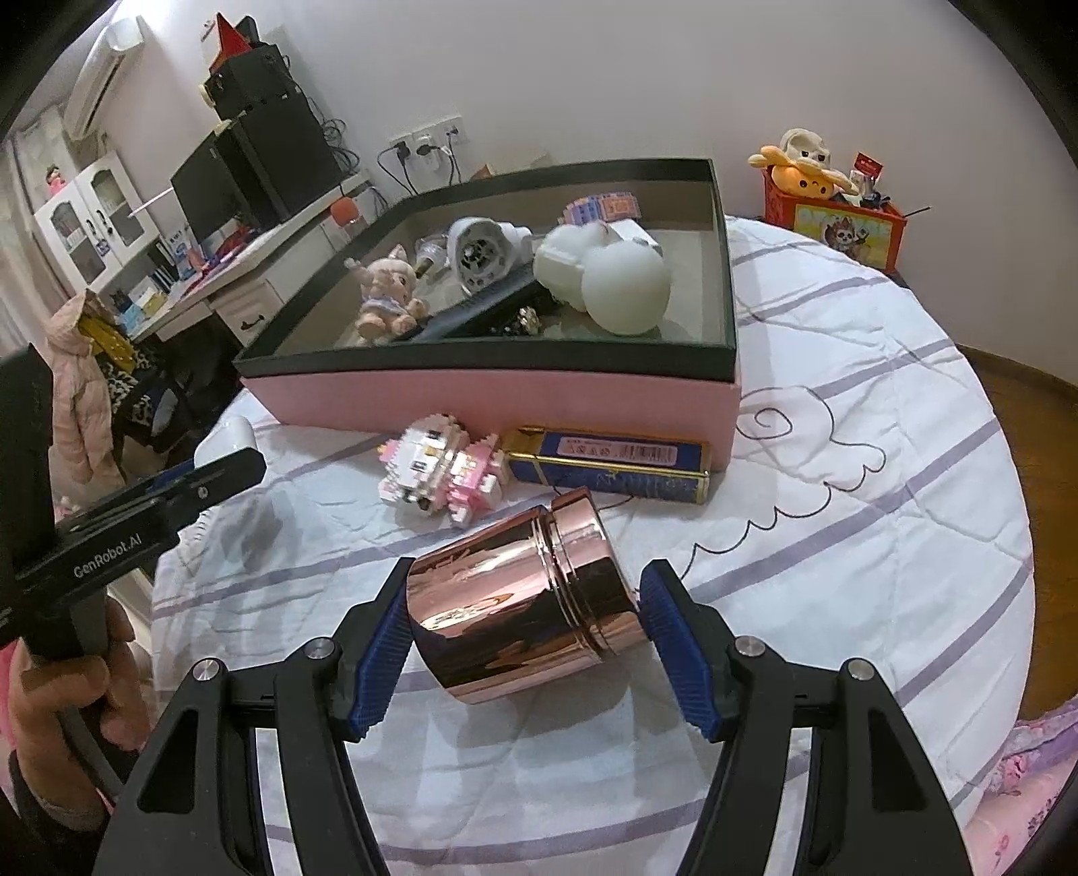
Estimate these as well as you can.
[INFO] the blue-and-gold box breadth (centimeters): 2.2
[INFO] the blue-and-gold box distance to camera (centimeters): 14.9
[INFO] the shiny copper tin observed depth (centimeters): 8.9
